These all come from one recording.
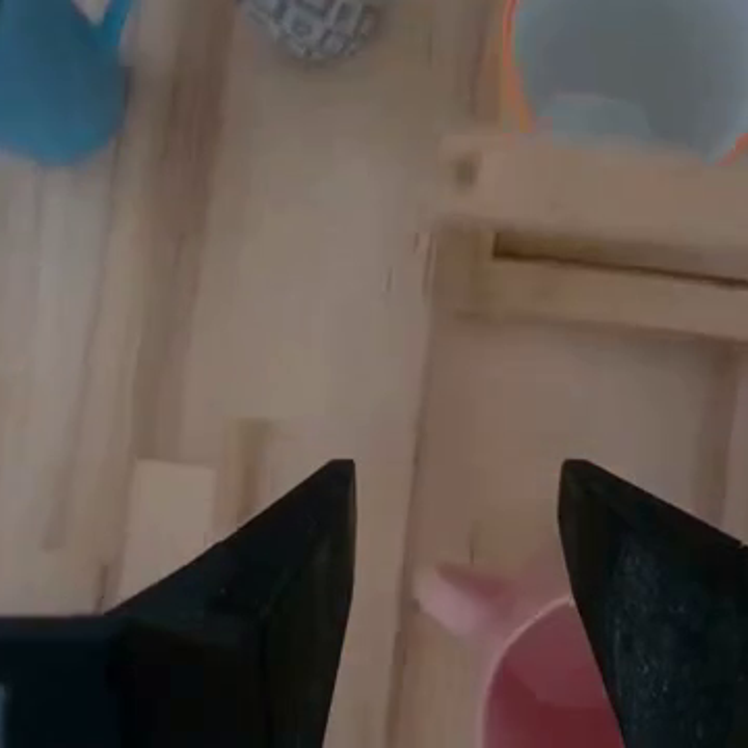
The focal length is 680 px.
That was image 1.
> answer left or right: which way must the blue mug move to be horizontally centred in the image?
right
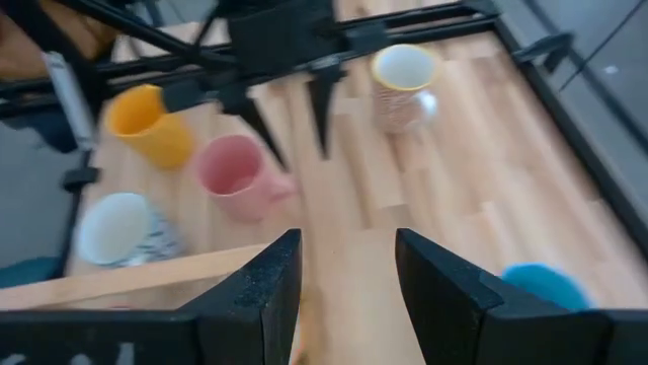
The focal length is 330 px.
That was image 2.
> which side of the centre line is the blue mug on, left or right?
right
